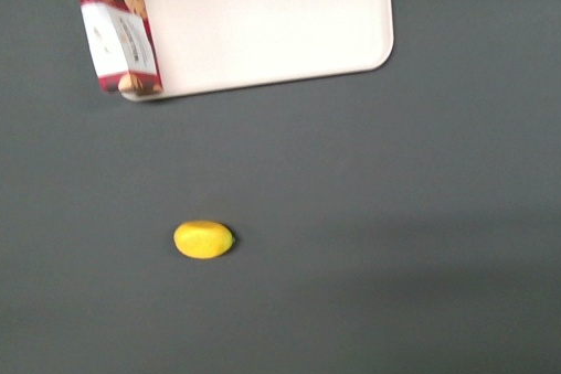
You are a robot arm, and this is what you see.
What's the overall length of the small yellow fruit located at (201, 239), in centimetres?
8.5 centimetres
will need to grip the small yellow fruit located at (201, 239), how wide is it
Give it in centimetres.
5.5 centimetres
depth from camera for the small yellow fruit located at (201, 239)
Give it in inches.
24.2 inches
